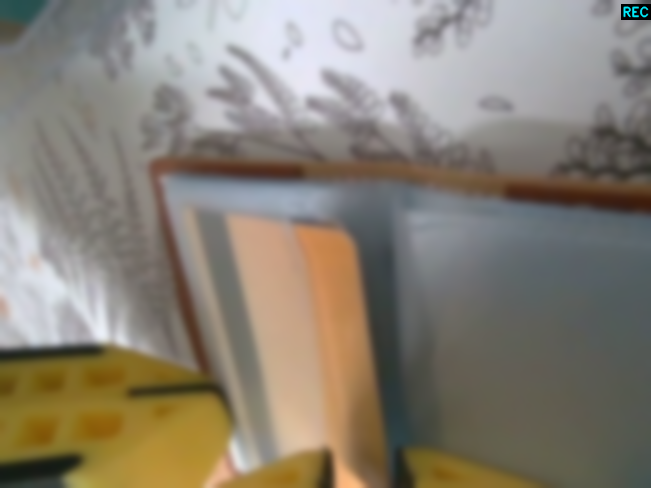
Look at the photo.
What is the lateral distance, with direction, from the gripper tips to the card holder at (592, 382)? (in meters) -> Roughly 0.028m right.
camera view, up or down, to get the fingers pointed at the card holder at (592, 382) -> Up, toward the card holder at (592, 382).
